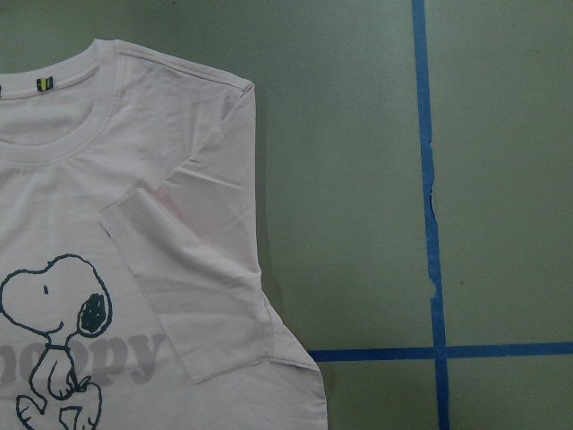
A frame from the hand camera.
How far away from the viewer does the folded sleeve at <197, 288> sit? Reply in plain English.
Measured from the camera, the folded sleeve at <197, 288> is 36.7cm away.
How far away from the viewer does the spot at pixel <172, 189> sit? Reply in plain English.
Measured from the camera, the spot at pixel <172, 189> is 37.5cm away.
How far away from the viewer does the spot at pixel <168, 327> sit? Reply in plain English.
Measured from the camera, the spot at pixel <168, 327> is 37.1cm away.
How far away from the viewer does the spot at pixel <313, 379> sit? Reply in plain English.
Measured from the camera, the spot at pixel <313, 379> is 35.6cm away.
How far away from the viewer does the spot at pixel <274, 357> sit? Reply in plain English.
Measured from the camera, the spot at pixel <274, 357> is 35.5cm away.
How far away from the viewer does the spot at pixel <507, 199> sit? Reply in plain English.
Measured from the camera, the spot at pixel <507, 199> is 34.1cm away.
